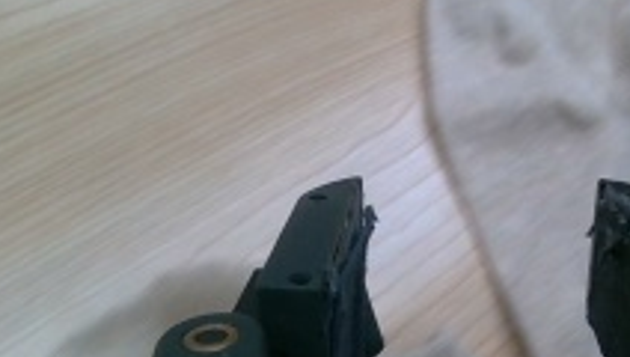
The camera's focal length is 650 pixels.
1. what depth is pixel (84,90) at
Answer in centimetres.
19.0 cm
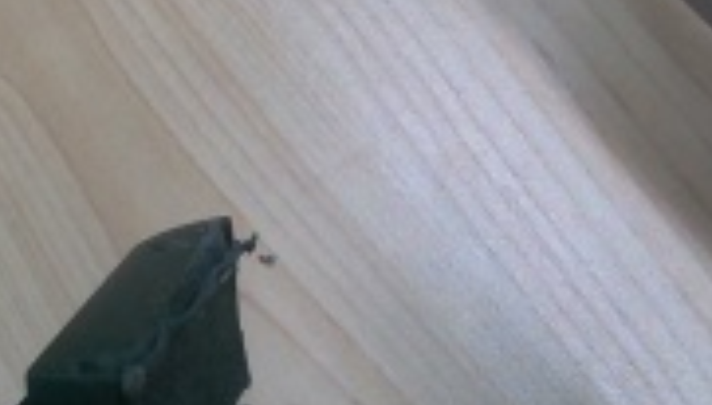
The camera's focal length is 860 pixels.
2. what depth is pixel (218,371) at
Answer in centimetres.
8.9 cm
